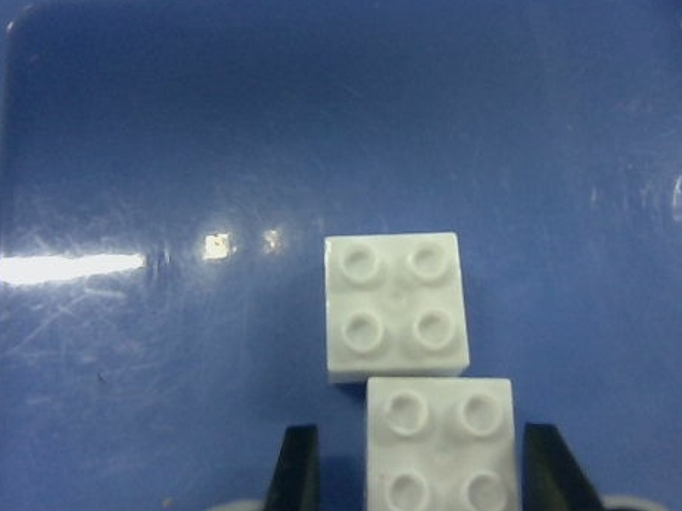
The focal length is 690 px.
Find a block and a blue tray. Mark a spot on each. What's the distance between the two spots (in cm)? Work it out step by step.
Block: at (441, 432), depth ≈ 14.5 cm
Blue tray: at (567, 67), depth ≈ 20.6 cm
Gap across the image ≈ 10.1 cm
Depth gap = 20.6 - 14.5 = 6.1 cm
Distance = √(gap across the image² + depth gap²) = √(10.1² + 6.1²) = 11.8 cm
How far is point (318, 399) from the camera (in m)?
0.167
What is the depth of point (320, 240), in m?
0.182
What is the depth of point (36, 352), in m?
0.168
